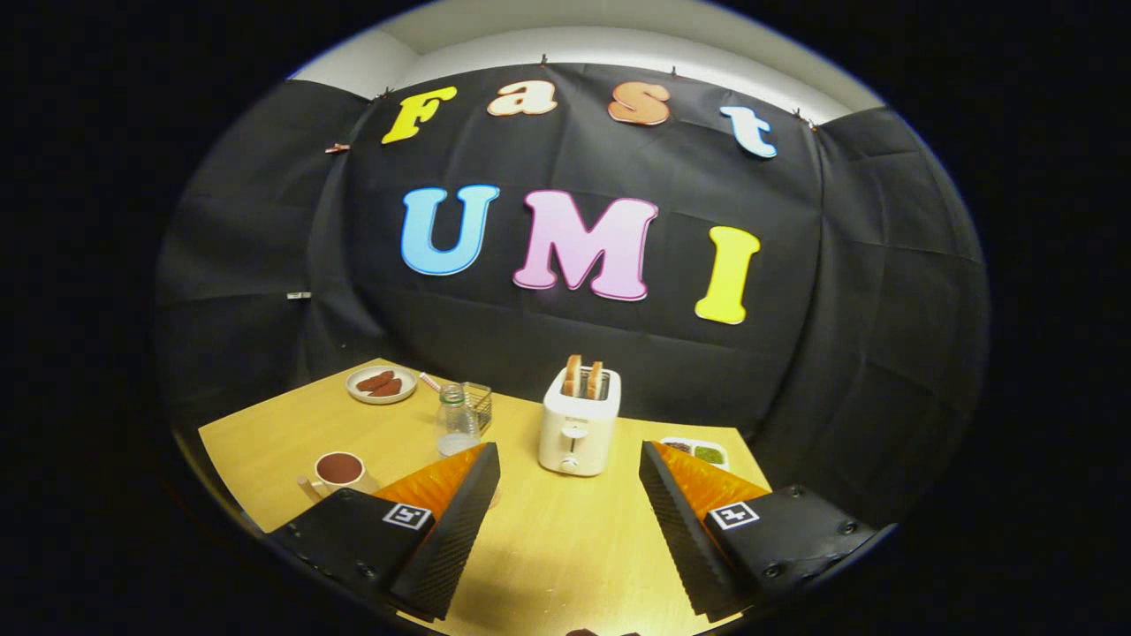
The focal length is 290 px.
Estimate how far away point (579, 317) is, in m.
0.764
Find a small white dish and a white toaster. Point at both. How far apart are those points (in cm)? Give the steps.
Small white dish: at (363, 374), depth ~ 68.1 cm
White toaster: at (579, 420), depth ~ 42.0 cm
Gap in the image plane ~ 62.5 cm
Depth gap = 68.1 - 42.0 = 26.1 cm
Straight-line distance = sqrt(gap in the image plane**2 + depth gap**2) = sqrt(62.5**2 + 26.1**2) = 67.7 cm
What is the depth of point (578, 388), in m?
0.511
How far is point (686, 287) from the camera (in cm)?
71.2
